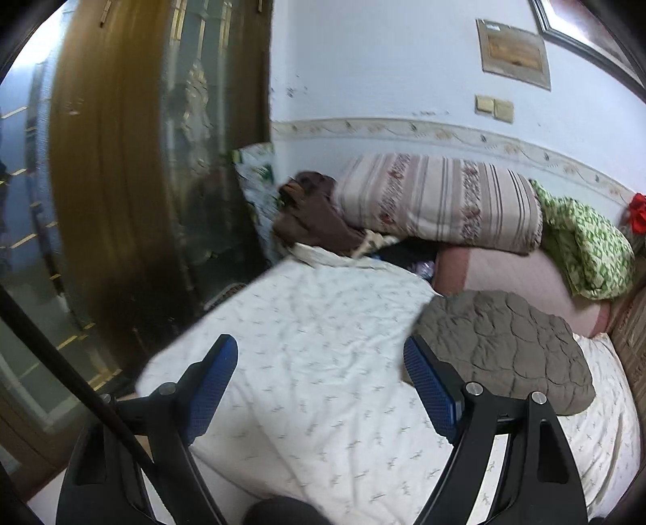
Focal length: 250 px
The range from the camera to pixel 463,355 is 405 mm.
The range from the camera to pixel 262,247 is 1164 mm.
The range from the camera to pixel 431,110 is 792 mm.
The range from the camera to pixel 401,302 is 706 mm.
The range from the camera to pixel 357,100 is 920 mm.
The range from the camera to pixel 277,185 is 1088 mm.
